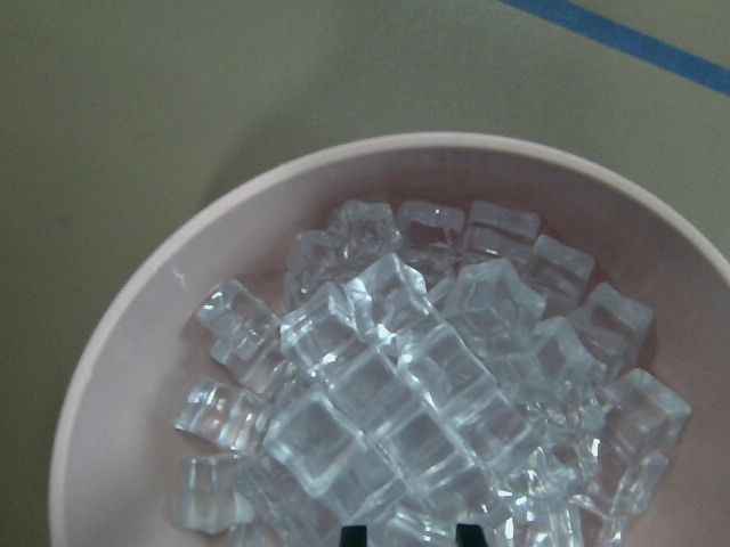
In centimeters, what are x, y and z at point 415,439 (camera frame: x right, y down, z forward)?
(1.6, 5.5, 17.3)

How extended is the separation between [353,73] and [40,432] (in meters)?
0.207

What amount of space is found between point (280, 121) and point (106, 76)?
73 millimetres

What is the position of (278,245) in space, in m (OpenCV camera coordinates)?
(-0.030, -0.009, 0.178)

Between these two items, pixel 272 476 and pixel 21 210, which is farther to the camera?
pixel 21 210

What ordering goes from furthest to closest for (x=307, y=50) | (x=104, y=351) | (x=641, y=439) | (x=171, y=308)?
1. (x=307, y=50)
2. (x=641, y=439)
3. (x=171, y=308)
4. (x=104, y=351)

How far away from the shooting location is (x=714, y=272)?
5.38 inches

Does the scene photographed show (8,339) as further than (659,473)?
Yes

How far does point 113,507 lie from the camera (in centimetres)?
15.7

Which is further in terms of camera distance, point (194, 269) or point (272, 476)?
point (272, 476)

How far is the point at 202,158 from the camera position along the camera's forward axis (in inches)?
8.73

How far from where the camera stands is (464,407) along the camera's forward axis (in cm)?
17.3

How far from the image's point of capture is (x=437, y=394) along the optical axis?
0.172 meters

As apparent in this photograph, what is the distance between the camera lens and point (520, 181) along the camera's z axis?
0.148 m

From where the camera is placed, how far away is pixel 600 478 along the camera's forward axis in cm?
18.6

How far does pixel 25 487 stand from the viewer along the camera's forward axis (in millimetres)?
234

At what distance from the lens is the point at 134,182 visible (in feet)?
0.729

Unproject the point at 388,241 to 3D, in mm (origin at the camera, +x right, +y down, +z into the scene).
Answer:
(7, -10, 178)

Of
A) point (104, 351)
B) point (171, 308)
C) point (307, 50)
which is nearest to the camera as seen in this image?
point (104, 351)

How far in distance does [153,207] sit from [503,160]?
153 mm

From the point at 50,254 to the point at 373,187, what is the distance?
0.498 ft

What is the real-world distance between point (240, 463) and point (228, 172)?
11.6 centimetres

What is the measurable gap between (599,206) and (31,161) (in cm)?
22.0
